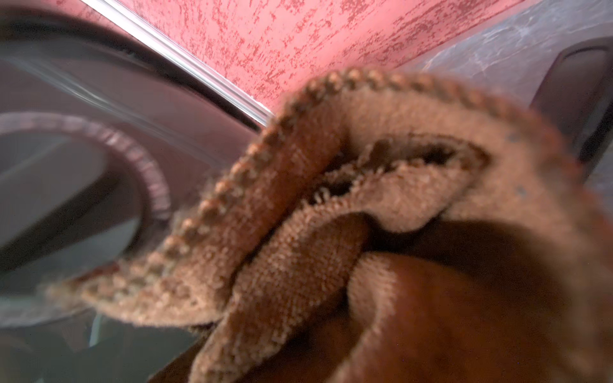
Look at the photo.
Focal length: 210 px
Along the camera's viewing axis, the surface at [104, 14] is 49 cm out.
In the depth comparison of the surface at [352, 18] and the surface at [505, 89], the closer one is the surface at [505, 89].
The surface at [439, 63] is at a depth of 27 cm.
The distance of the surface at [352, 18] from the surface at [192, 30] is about 36 cm.
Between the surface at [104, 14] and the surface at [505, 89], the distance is 76 cm.
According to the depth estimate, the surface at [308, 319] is 6 cm from the camera.
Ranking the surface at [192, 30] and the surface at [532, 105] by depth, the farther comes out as the surface at [192, 30].
